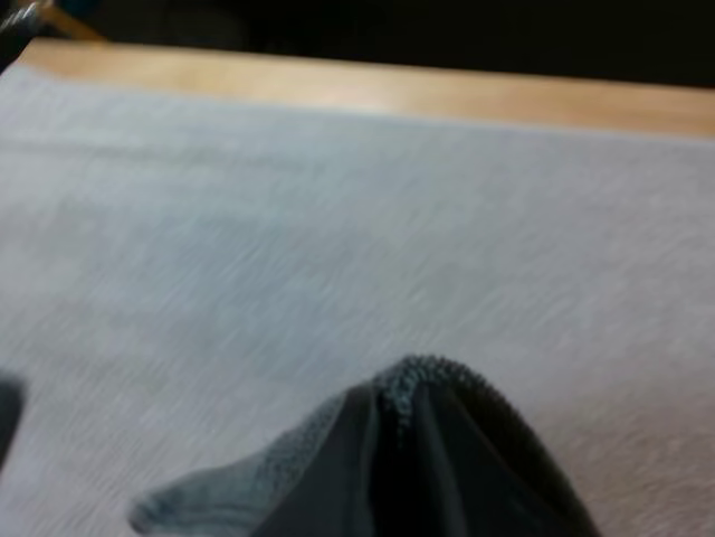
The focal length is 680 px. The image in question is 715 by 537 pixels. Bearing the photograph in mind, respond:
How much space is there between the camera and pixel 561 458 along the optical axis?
422 mm

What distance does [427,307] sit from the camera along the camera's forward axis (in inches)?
19.49

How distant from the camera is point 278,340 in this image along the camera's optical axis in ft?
1.705

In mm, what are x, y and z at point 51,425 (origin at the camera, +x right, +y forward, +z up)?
(-241, 528, -113)

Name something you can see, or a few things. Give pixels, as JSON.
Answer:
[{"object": "towel", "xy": [416, 376]}]

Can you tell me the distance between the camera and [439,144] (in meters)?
0.546

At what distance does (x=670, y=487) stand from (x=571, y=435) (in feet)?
0.201

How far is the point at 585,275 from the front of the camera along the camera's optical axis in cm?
46.4

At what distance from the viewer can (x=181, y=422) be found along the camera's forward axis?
506 mm

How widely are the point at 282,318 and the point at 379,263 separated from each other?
87mm

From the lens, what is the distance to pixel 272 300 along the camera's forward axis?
0.538 m

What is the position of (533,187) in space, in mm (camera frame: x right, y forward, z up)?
(124, 503, 67)

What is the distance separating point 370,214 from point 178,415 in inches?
8.35

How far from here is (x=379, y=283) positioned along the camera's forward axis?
1.702 feet

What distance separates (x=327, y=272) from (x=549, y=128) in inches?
8.03
